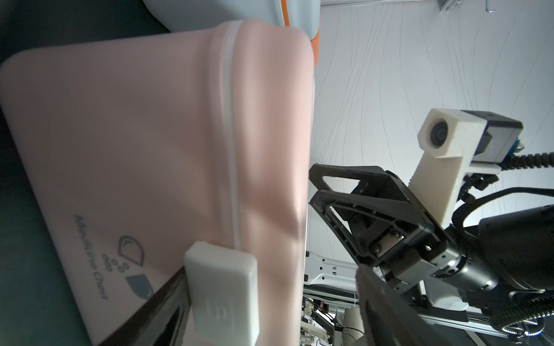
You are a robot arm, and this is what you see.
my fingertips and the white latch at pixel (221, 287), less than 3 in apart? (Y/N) Y
